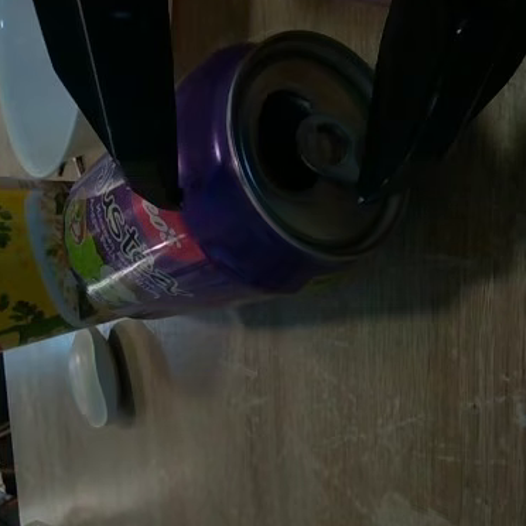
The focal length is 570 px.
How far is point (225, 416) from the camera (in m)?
0.251
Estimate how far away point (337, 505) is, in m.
0.193
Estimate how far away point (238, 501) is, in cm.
25.1
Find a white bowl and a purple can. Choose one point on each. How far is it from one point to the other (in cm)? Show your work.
White bowl: at (44, 122), depth ≈ 29.4 cm
Purple can: at (270, 221), depth ≈ 11.4 cm
Offset across the image ≈ 12.3 cm
Depth offset = 29.4 − 11.4 = 18.0 cm
Straight-line distance = √(offset across the image² + depth offset²) = √(12.3² + 18.0²) = 21.8 cm
